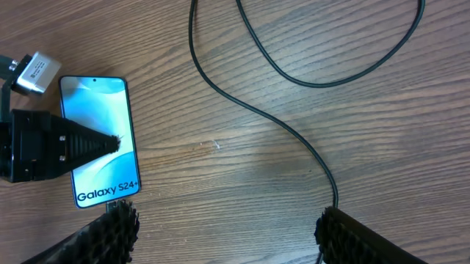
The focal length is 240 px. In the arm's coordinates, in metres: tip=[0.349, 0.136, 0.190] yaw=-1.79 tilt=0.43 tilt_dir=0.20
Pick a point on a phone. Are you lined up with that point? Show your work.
Phone: at (93, 95)
Going straight down, the gripper lands at: (263, 153)
Offset right in the picture ≈ -0.218 m
Offset up in the picture ≈ 0.072 m
Picture right, in the arm's axes = (cos(yaw), sin(yaw)) = (cos(-1.79), sin(-1.79)) = (-0.217, -0.976)
Picture up, in the arm's axes = (-sin(yaw), cos(yaw)) = (0.976, -0.217)
Move = offset right × picture right + offset up × picture up = -0.218 × (-0.217, -0.976) + 0.072 × (0.976, -0.217) = (0.118, 0.197) m
Target = tip + move = (0.349, 0.136) + (0.118, 0.197) = (0.467, 0.333) m
Length of the move = √(0.118² + 0.197²) = 0.230 m
Lined up (within 0.02 m)? 0.230 ≥ 0.02, so no
